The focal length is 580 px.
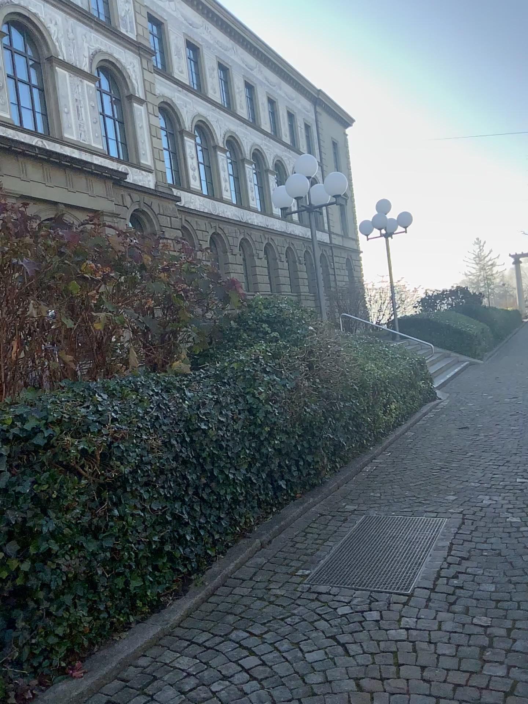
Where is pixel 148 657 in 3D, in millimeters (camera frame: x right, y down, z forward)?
(-563, 1541, 2873)

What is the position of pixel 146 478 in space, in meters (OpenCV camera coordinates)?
(-0.71, 0.81, 3.52)

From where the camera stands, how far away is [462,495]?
491 cm

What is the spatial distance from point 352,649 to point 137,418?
178 centimetres

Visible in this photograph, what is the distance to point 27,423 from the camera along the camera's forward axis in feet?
9.90

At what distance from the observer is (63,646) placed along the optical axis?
2760 millimetres

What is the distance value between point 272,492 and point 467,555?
1761 mm

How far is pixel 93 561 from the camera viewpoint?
297 centimetres

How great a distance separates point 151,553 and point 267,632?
2.76 ft

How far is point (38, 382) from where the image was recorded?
4184 mm

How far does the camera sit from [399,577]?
3510 millimetres

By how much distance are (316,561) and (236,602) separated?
0.71 m

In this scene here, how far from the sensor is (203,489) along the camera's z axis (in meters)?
4.10

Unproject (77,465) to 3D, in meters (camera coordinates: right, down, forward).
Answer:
(-0.99, 0.64, 3.11)

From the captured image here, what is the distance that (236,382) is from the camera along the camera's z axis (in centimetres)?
491

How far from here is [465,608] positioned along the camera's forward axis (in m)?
3.07
